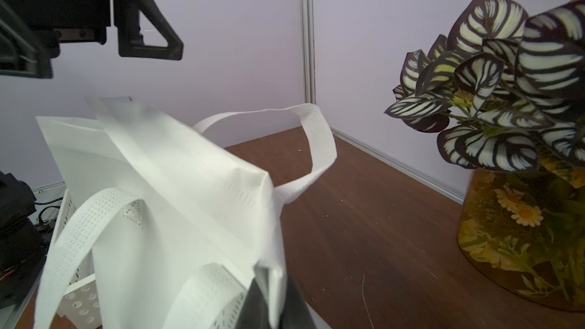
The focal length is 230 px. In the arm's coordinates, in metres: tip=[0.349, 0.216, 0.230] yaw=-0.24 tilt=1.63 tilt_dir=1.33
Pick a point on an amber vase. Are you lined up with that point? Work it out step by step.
Amber vase: pixel (521, 232)
Going straight down, the gripper lands at: (265, 290)
Error right in the image ≈ 0.265 m
Error up in the image ≈ 0.140 m
Image right, in the arm's axes = (cos(yaw), sin(yaw)) = (cos(-0.24), sin(-0.24)) = (0.971, -0.238)
Image up, in the arm's axes = (-sin(yaw), cos(yaw)) = (0.238, 0.971)
Move = error right · image right + error up · image up = 0.265 · (0.971, -0.238) + 0.140 · (0.238, 0.971) = (0.291, 0.073) m
Target = tip + move = (0.349, 0.216) + (0.291, 0.073) = (0.640, 0.289) m
Length of the move = √(0.291² + 0.073²) = 0.300 m
Lined up (within 0.02 m)? 0.300 ≥ 0.02, so no
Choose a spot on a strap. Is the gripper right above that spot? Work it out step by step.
Strap: pixel (92, 217)
Going straight down, the gripper lands at: (265, 290)
Error right in the image ≈ -0.123 m
Error up in the image ≈ 0.066 m
Image right, in the arm's axes = (cos(yaw), sin(yaw)) = (cos(-0.24), sin(-0.24)) = (0.971, -0.238)
Image up, in the arm's axes = (-sin(yaw), cos(yaw)) = (0.238, 0.971)
Move = error right · image right + error up · image up = -0.123 · (0.971, -0.238) + 0.066 · (0.238, 0.971) = (-0.104, 0.093) m
Target = tip + move = (0.349, 0.216) + (-0.104, 0.093) = (0.245, 0.309) m
Length of the move = √((-0.104)² + 0.093²) = 0.140 m
Lined up (within 0.02 m)? 0.140 ≥ 0.02, so no
